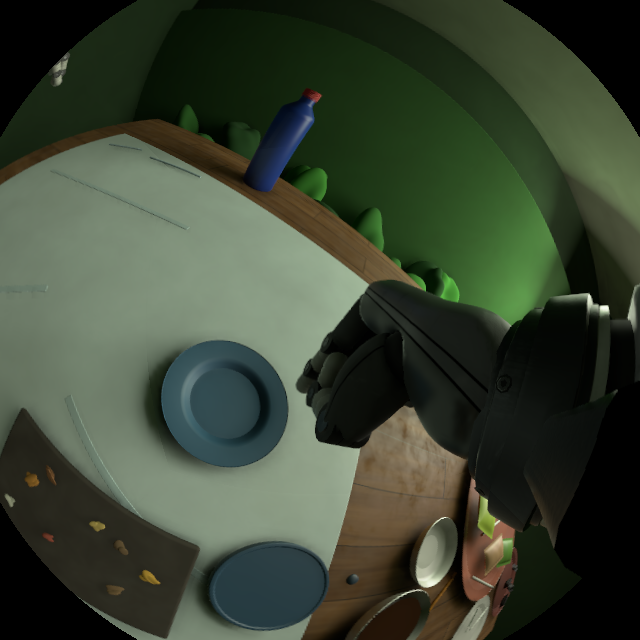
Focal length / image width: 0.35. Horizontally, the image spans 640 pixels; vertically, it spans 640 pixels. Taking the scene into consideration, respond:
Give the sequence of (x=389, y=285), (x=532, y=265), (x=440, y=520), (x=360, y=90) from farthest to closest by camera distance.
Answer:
(x=532, y=265) → (x=360, y=90) → (x=440, y=520) → (x=389, y=285)

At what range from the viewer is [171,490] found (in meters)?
0.150

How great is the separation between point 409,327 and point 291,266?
0.420 m

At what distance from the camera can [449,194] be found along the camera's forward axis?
1.307m

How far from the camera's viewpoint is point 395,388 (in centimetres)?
7.2

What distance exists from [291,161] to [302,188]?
359 mm

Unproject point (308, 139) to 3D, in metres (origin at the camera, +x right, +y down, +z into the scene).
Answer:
(-0.088, -1.384, 1.307)

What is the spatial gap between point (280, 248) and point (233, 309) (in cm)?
21.3

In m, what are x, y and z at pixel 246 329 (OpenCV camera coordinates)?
(-0.111, 0.014, 0.322)

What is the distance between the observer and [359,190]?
1508mm

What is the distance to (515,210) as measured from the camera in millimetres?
1150

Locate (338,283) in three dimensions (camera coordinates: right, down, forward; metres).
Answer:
(0.044, -0.088, 0.528)

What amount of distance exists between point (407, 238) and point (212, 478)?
190.4 cm

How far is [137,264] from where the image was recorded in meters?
0.259

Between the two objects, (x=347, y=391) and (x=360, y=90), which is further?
(x=360, y=90)

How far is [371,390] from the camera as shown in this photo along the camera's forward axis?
0.075 m

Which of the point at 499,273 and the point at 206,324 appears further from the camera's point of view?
the point at 499,273

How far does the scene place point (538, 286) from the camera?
1442mm

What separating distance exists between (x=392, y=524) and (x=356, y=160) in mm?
1908

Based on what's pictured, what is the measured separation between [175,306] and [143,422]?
16.6 cm

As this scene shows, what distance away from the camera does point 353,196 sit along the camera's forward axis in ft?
5.096

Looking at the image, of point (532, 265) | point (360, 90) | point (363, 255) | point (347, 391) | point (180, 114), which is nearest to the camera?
point (347, 391)
